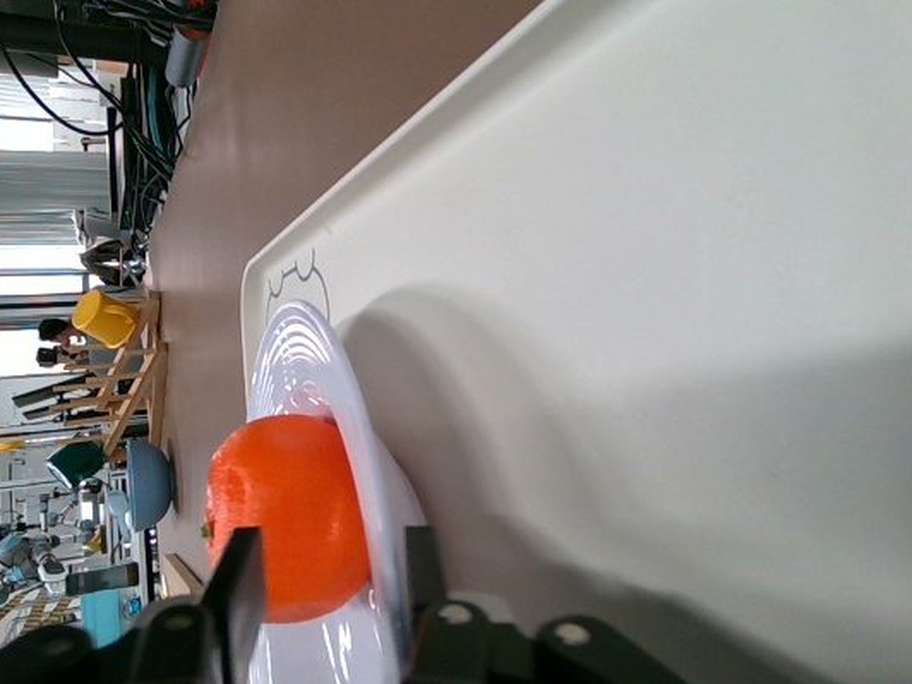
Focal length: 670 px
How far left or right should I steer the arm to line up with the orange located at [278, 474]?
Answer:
1.9 centimetres left
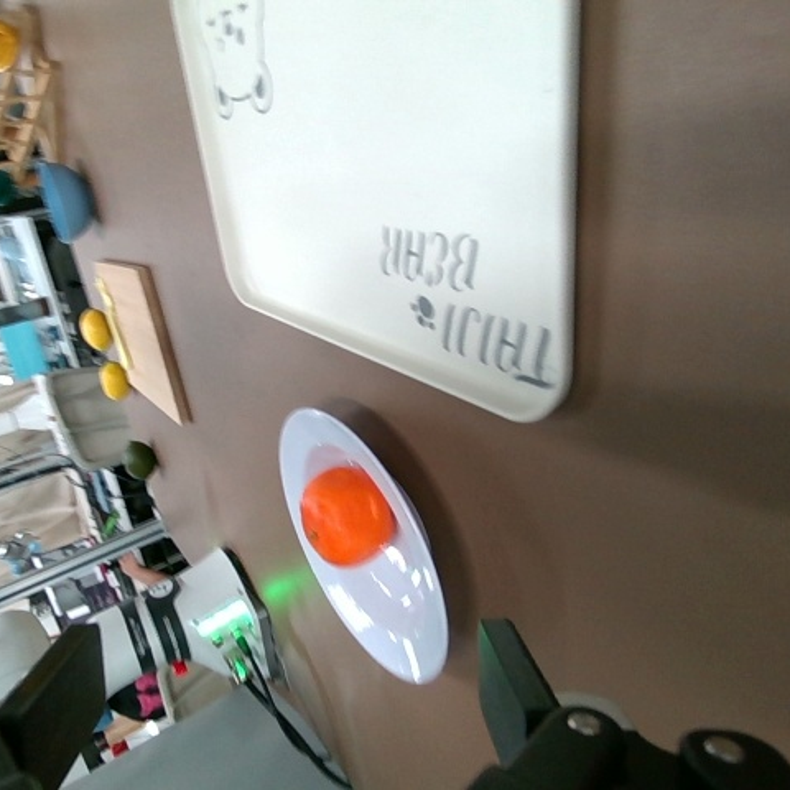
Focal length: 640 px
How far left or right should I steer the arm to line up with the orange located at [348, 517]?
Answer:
2.3 centimetres right
